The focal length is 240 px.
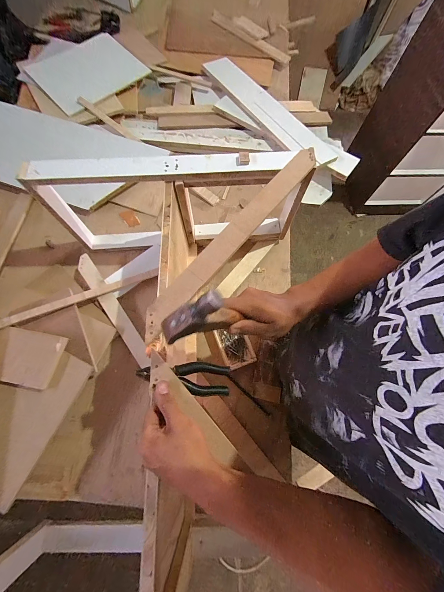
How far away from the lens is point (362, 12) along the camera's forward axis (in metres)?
1.358

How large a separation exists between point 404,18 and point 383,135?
3.274ft

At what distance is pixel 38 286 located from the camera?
0.652m

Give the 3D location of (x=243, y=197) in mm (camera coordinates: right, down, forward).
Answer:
(71, -329, 792)

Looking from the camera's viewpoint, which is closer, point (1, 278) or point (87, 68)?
point (1, 278)

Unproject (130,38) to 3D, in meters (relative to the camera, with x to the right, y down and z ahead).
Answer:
(-0.387, -1.091, 0.994)

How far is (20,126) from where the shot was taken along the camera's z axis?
2.662ft

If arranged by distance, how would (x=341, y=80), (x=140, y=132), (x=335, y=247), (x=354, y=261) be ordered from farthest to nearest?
(x=341, y=80) → (x=335, y=247) → (x=140, y=132) → (x=354, y=261)

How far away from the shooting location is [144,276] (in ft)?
2.192

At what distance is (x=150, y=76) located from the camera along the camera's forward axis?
923 mm

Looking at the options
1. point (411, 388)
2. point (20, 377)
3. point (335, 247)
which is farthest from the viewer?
point (335, 247)

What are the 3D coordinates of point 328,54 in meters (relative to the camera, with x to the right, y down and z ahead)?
(0.714, -1.622, 1.592)

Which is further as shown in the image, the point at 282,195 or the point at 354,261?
the point at 282,195

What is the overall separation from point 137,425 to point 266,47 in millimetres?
1427

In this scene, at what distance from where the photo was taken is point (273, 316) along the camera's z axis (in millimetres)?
351

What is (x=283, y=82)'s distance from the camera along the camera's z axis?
3.176ft

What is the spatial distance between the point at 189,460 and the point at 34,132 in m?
1.118

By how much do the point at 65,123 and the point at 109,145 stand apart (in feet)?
0.484

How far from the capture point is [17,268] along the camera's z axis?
0.691m

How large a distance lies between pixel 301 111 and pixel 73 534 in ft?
4.578

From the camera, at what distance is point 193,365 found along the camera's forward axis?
387 mm

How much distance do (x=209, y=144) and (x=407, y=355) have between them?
0.871 metres
